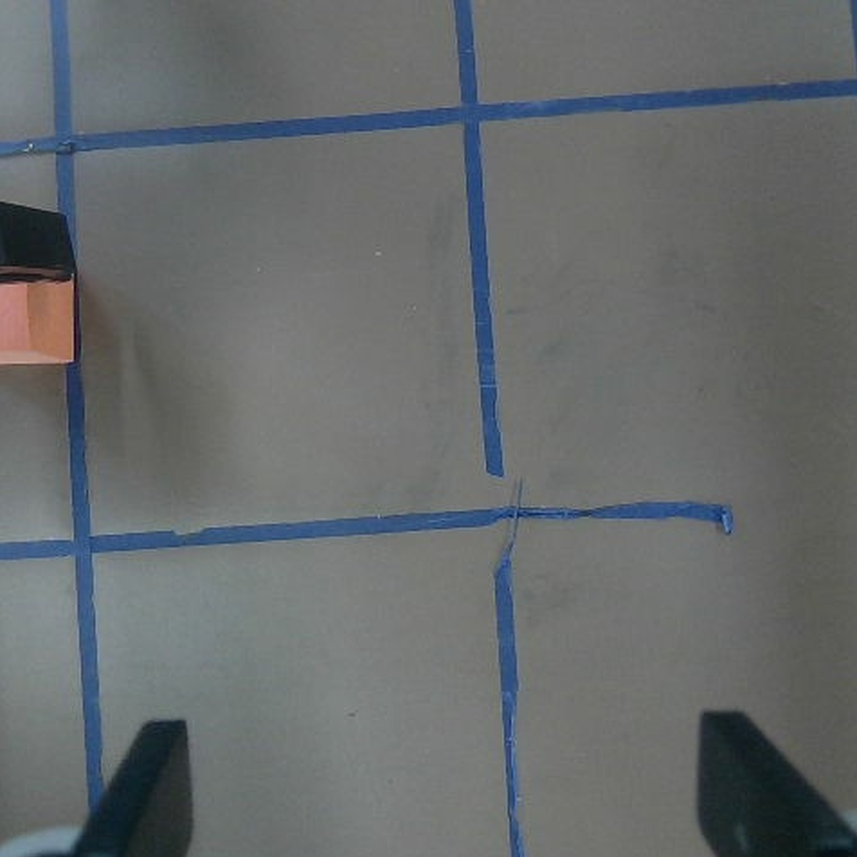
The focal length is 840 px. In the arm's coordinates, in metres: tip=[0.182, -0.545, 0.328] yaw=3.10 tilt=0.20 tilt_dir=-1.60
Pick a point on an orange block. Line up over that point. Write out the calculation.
Orange block: at (18, 323)
Where the gripper would land: (405, 585)
Offset right in the picture ≈ -0.198 m
Offset up in the picture ≈ 0.145 m
Picture right, in the arm's axes = (cos(yaw), sin(yaw)) = (cos(3.10), sin(3.10)) = (-0.999, 0.042)
Picture up, in the arm's axes = (-sin(yaw), cos(yaw)) = (-0.042, -0.999)
Move = offset right * picture right + offset up * picture up = -0.198 * (-0.999, 0.042) + 0.145 * (-0.042, -0.999) = (0.192, -0.153) m
Target = tip + move = (0.182, -0.545) + (0.192, -0.153) = (0.374, -0.698) m
Distance to move = sqrt(0.192^2 + (-0.153)^2) = 0.246 m
Lined up before the move (within 0.02 m)? 0.246 >= 0.02, so no
